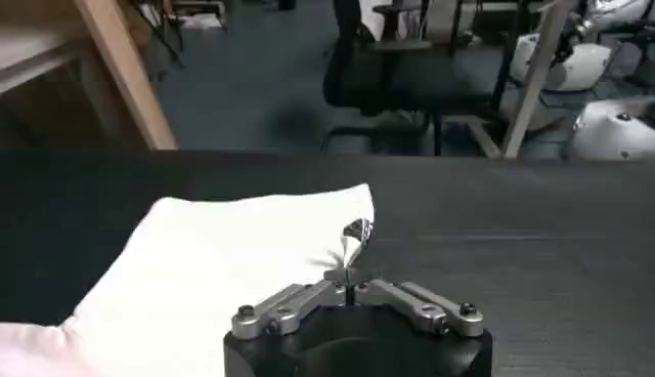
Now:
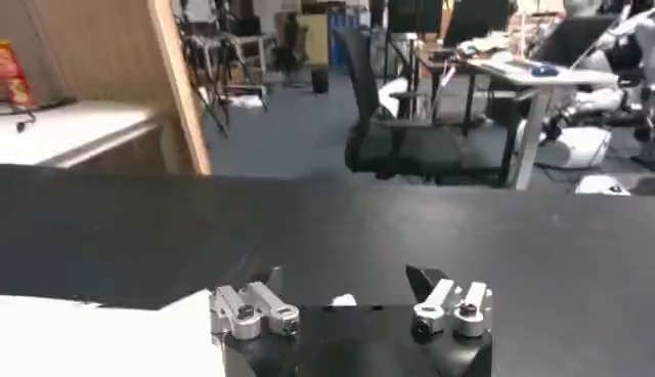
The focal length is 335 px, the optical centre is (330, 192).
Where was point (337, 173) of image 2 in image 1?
[313, 111]
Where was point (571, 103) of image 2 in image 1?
[587, 15]
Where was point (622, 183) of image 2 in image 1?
[629, 110]
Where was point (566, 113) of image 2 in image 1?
[581, 27]
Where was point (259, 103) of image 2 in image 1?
[217, 24]
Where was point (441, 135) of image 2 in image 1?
[437, 61]
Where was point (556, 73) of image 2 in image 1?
out of view
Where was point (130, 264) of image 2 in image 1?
out of view
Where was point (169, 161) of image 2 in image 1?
[100, 108]
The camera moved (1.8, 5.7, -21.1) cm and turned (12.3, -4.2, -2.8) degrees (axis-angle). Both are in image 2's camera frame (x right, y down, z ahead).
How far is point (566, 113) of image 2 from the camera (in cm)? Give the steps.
Match in image 1: (581, 27)
Lens distortion: small
Without the rotation = (581, 27) rotated by (-12.3, 4.2, 2.8) degrees = (606, 115)
Parallax in x = 606 - 566 = 40 px
Pixels from centre = 606 - 330 = 276 px
Depth = (focal length * move right - pixels from centre * move ahead) / parallax = (335 * 1.8 - 276 * (-21.1)) / 40 = (603 - (-5823.6)) / 40 = 6426.6 / 40 = 160.7 cm
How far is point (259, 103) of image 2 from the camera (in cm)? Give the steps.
Match in image 1: (217, 24)
Lens distortion: small
Without the rotation = (217, 24) rotated by (-12.3, 4.2, 2.8) degrees = (257, 105)
Parallax in x = 257 - 259 = -2 px, too small to triangulate
Depth by eye: about 452.1 cm
